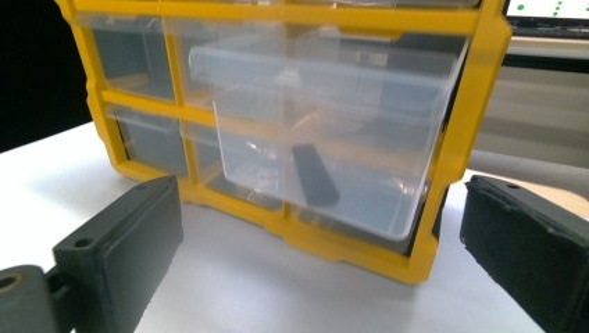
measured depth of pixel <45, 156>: 46.0 centimetres
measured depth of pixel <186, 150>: 32.6 centimetres
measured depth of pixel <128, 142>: 38.4 centimetres
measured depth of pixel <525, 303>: 7.3 centimetres
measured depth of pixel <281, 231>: 30.2 centimetres
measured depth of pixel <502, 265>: 8.0 centimetres
